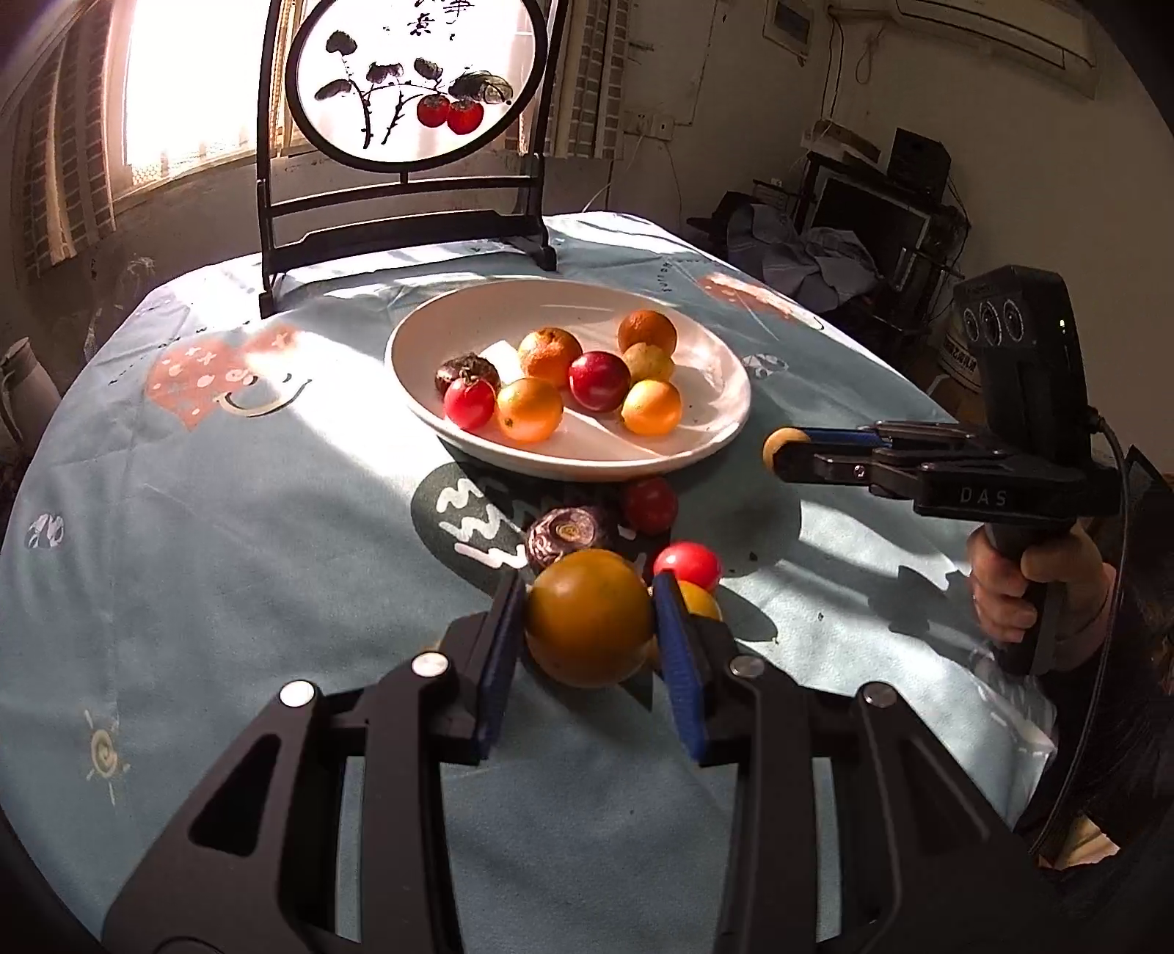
Relative to the photo, should the dark brown wrinkled fruit at pixel [565, 533] be pushed down or up so it arrives at the wide white ceramic plate at pixel [723, 366]?
[A] down
[B] up
=> B
camera-relative depth of the shiny red ball-shaped fruit at pixel [688, 563] versus the wide white ceramic plate at pixel [723, 366]: closer or farther?
[A] farther
[B] closer
=> B
does moving the dark brown wrinkled fruit at pixel [565, 533] to the wide white ceramic plate at pixel [723, 366] mean bringing it closer to the camera or farther from the camera?
[A] farther
[B] closer
=> A
To land on the wide white ceramic plate at pixel [723, 366], should the shiny red ball-shaped fruit at pixel [688, 563] move up or down on screen?
[A] up
[B] down
=> A
